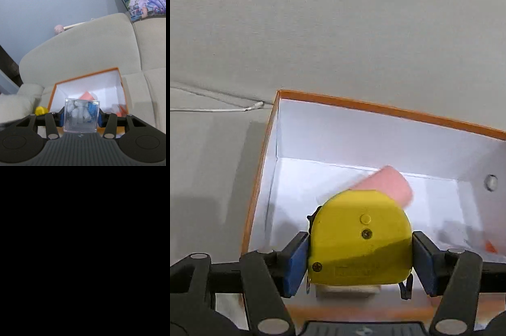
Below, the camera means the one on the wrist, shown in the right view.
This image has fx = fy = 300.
The physical width of the yellow tape measure at x=360, y=240 comes out to 0.051 m.
The camera sees the grey sofa at x=301, y=17 at a depth of 0.406 m.
Ranking the yellow tape measure at x=360, y=240 and the orange-rimmed white box at x=395, y=115 by depth, the farther comes out as the orange-rimmed white box.
The real-world distance between the yellow tape measure at x=360, y=240 and the grey sofa at x=301, y=17 is approximately 0.381 m.
